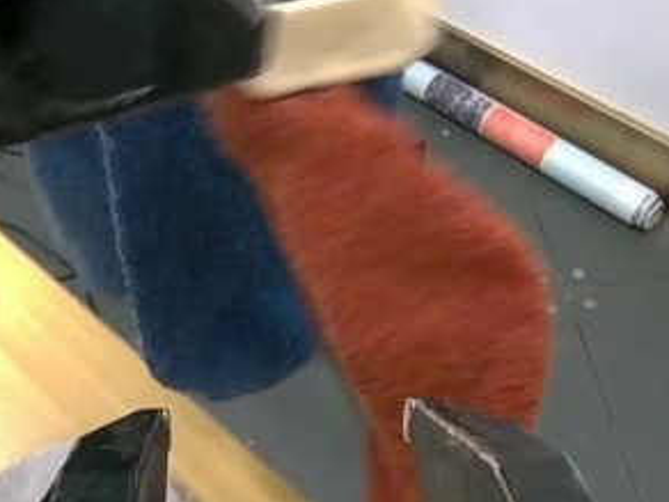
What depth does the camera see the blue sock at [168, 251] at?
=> 18.2 cm
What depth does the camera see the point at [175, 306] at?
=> 19.7 cm
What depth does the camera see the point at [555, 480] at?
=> 7.8 cm
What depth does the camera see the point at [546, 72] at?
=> 113.7 cm
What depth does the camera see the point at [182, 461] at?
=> 28.2 cm
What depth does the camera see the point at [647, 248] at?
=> 111.5 cm
